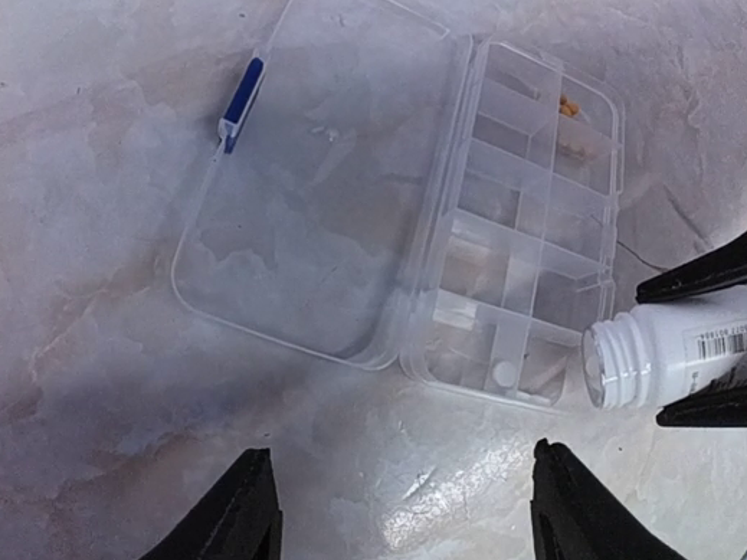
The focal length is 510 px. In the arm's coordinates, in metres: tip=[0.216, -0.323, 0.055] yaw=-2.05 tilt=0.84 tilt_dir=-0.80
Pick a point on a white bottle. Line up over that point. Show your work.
White bottle: pixel (658, 354)
Where the gripper would land: (348, 446)
Gap right in the picture ≈ 0.073 m
Gap up in the picture ≈ 0.021 m
Picture right, in the arm's axes = (cos(yaw), sin(yaw)) = (cos(-2.05), sin(-2.05)) = (-0.461, -0.887)
Picture up, in the arm's axes = (-sin(yaw), cos(yaw)) = (0.887, -0.461)
Move = gap right × picture right + gap up × picture up = 0.073 × (-0.461, -0.887) + 0.021 × (0.887, -0.461) = (-0.015, -0.074) m
New position = tip + move = (0.216, -0.323) + (-0.015, -0.074) = (0.201, -0.397) m
Distance to move = √((-0.015)² + (-0.074)²) = 0.076 m
Lined up before the move (within 0.02 m)? 0.076 ≥ 0.02, so no
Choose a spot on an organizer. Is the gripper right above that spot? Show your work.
Organizer: pixel (408, 205)
Where the gripper would land: (348, 446)
Gap right in the picture ≈ 0.019 m
Gap up in the picture ≈ 0.075 m
Picture right, in the arm's axes = (cos(yaw), sin(yaw)) = (cos(-2.05), sin(-2.05)) = (-0.461, -0.887)
Picture up, in the arm's axes = (-sin(yaw), cos(yaw)) = (0.887, -0.461)
Move = gap right × picture right + gap up × picture up = 0.019 × (-0.461, -0.887) + 0.075 × (0.887, -0.461) = (0.058, -0.051) m
New position = tip + move = (0.216, -0.323) + (0.058, -0.051) = (0.274, -0.374) m
Distance to move = √(0.058² + (-0.051)²) = 0.077 m
Lined up (within 0.02 m)? 0.077 ≥ 0.02, so no
